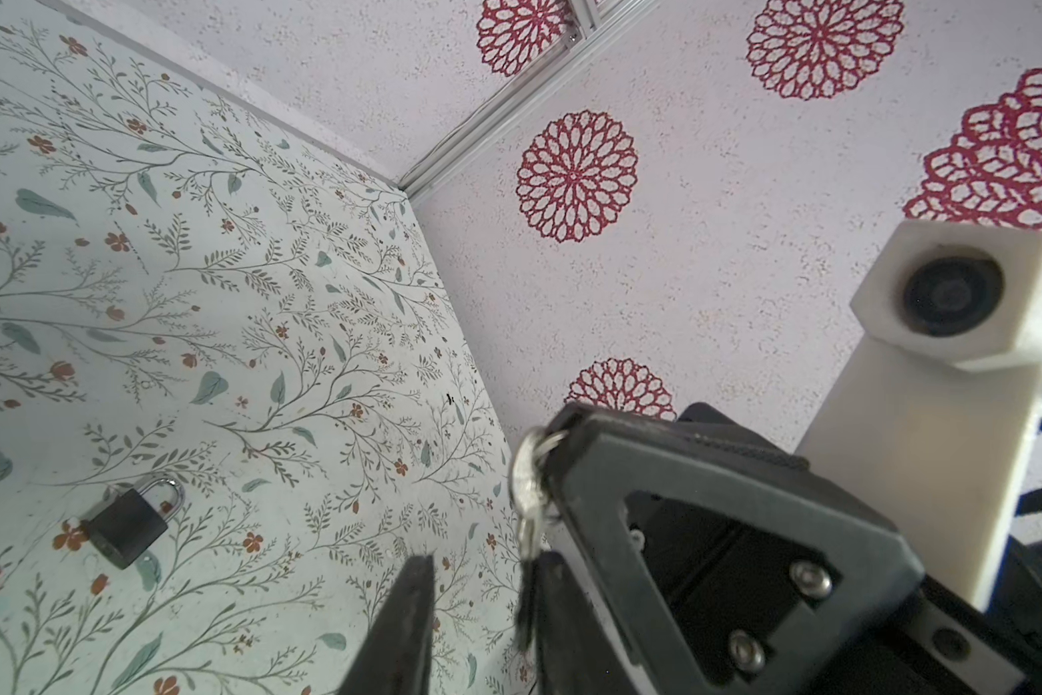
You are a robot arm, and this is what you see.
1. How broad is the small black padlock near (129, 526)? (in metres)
roughly 0.032 m
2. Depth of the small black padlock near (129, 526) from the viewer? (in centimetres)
roughly 26.2 cm
